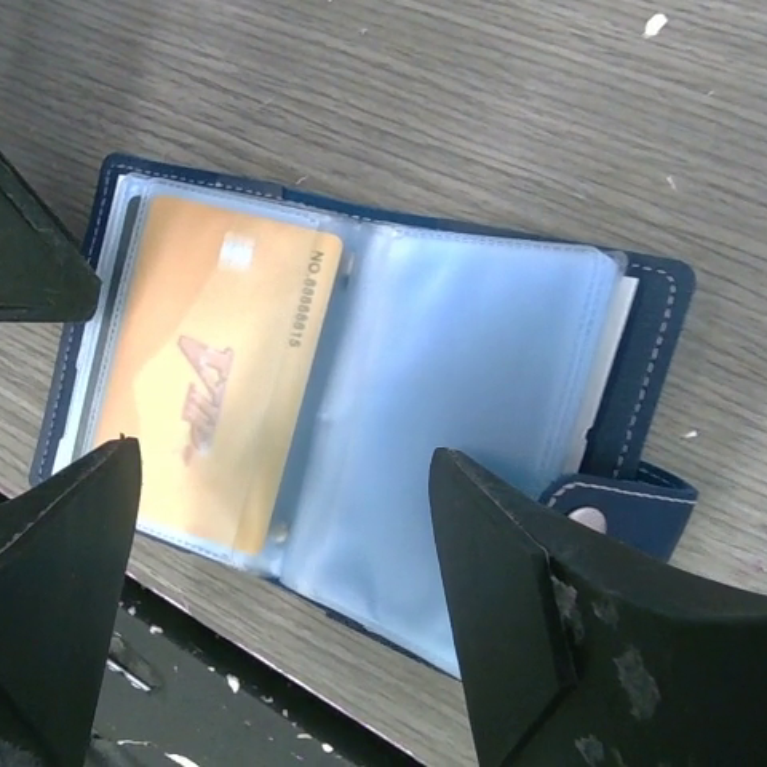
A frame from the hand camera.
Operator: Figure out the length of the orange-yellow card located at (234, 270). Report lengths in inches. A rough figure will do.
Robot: 3 in
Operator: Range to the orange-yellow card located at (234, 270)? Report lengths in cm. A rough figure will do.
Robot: 18 cm
